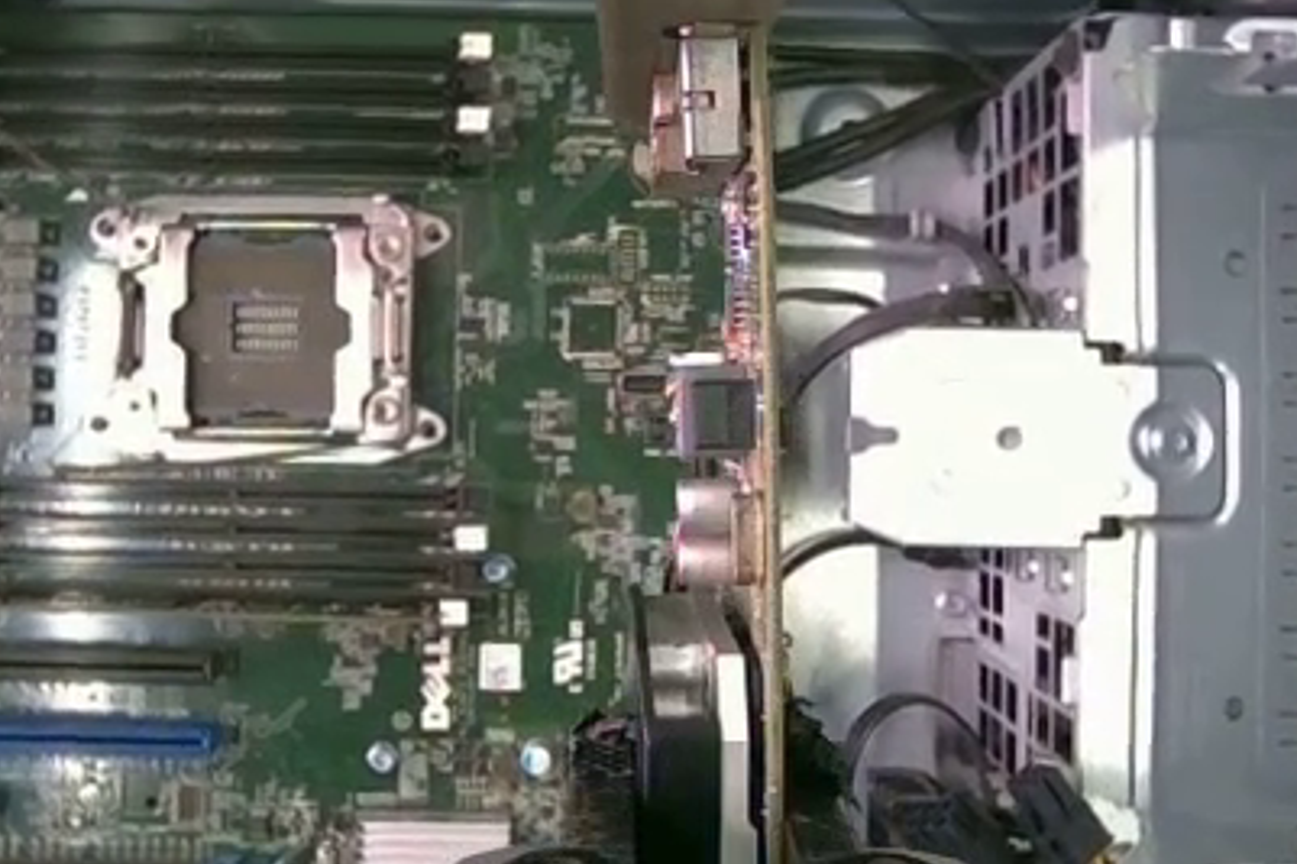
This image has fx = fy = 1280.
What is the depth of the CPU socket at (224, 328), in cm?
36.5
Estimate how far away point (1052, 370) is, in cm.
28.5
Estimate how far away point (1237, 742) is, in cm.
28.3
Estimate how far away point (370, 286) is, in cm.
36.1
